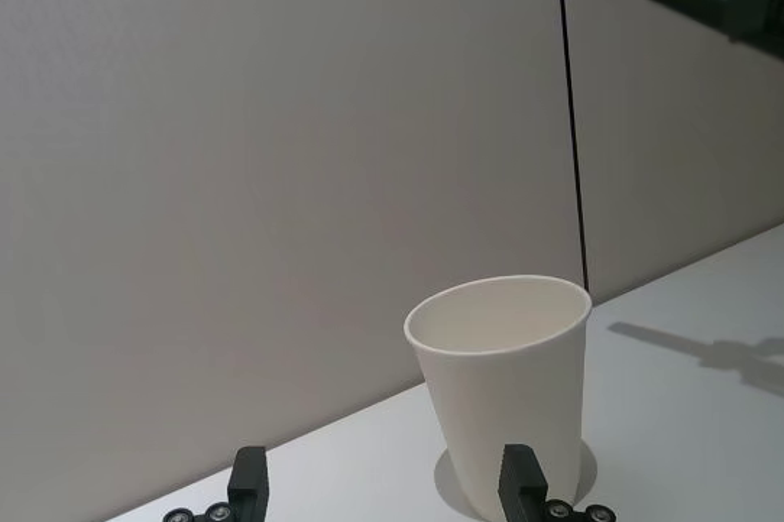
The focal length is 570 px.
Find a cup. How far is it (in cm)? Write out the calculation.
Position in the image: (504, 373)
Edge pixels: (438, 422), (583, 368)
Span in the image = √((583 − 438)² + (422 − 368)²) = 155 px
Physical span ≈ 7.3 cm
Distance = focal length × physical span / span in the image = 570 × 7.3 / 155 = 26.8 cm
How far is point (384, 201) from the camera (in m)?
0.400
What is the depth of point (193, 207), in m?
0.352
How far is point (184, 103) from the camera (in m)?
0.331
